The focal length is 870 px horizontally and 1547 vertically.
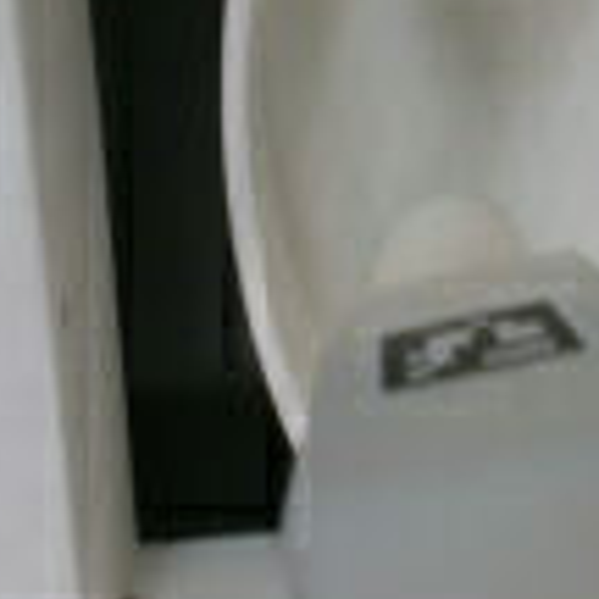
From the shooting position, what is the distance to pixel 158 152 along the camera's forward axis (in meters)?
0.159

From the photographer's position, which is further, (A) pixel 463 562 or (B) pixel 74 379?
(B) pixel 74 379

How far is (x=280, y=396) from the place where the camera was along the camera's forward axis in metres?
0.133

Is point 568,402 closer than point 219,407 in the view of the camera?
Yes

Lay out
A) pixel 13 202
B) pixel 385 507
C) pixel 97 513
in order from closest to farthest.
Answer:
pixel 385 507
pixel 13 202
pixel 97 513

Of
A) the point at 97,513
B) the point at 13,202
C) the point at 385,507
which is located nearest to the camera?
the point at 385,507

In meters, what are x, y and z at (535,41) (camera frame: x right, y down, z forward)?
(0.038, -0.024, 0.139)

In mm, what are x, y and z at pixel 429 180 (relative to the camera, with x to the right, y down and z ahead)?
(22, -11, 146)

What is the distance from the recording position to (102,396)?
156 mm

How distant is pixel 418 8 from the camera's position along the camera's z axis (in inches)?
5.50

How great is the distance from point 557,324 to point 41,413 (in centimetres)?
8.2

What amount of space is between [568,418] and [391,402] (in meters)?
0.019

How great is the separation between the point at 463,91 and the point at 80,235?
64 mm

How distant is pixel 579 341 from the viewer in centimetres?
8.4

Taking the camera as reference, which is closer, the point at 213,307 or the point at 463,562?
the point at 463,562

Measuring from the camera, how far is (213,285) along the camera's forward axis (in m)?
0.164

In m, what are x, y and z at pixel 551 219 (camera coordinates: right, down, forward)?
(0.043, -0.008, 0.146)

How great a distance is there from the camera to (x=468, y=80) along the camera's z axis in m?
0.142

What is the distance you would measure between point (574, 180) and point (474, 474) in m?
0.089

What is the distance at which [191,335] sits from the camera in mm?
166

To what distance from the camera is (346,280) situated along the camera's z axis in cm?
14.9
